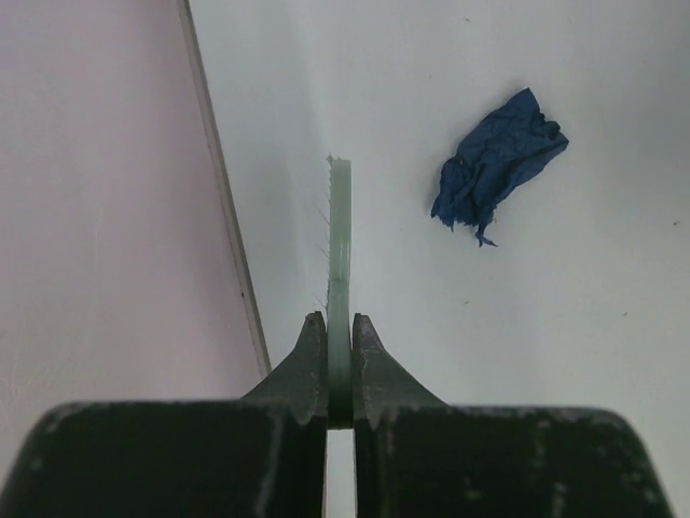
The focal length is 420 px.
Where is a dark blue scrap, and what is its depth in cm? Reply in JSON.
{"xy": [511, 146], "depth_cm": 31.1}
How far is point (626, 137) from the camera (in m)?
0.29
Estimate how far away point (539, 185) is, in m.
0.32
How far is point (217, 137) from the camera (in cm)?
44.2
